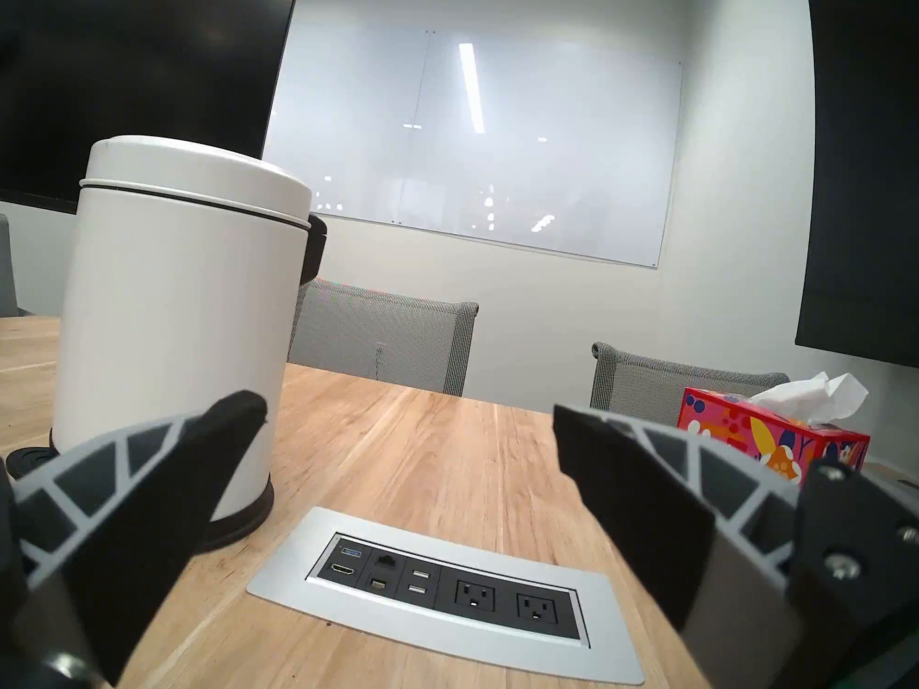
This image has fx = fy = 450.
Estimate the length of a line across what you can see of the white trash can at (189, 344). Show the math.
Physical span ≈ 15.4 cm
Endpoints: (61, 319), (285, 363)
Span in pixels = √((285 − 61)² + (363 − 319)²) = 228 px
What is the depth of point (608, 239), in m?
2.43
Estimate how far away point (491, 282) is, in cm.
253.0
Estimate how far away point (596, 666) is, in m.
0.23
